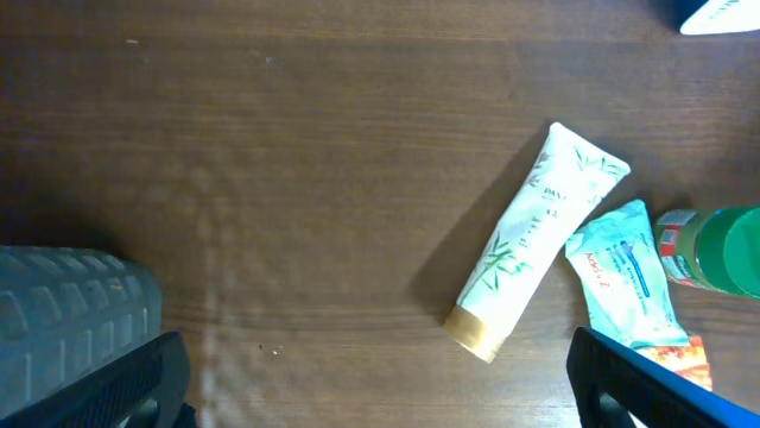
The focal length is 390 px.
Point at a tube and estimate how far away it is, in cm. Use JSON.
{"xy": [576, 172], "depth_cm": 33.0}
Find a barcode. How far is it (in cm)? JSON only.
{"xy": [669, 233], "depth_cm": 32.4}
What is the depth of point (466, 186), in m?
0.35
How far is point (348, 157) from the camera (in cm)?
35.5
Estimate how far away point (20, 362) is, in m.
0.18
